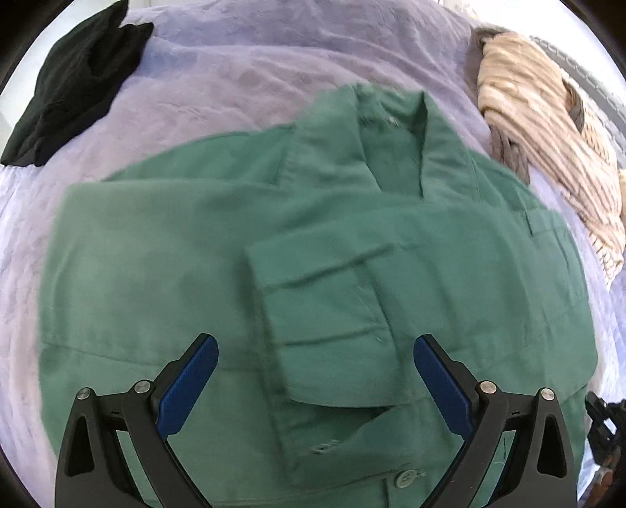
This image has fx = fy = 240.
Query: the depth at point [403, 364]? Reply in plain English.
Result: Somewhere near 11.8 centimeters.
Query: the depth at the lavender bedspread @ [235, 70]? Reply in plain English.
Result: Somewhere near 20.1 centimeters.
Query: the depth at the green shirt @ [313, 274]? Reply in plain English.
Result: Somewhere near 12.5 centimeters.
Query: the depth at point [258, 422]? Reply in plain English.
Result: Somewhere near 10.4 centimeters.
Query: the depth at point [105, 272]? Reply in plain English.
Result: Somewhere near 10.8 centimeters.
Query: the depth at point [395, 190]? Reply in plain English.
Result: Somewhere near 16.3 centimeters.
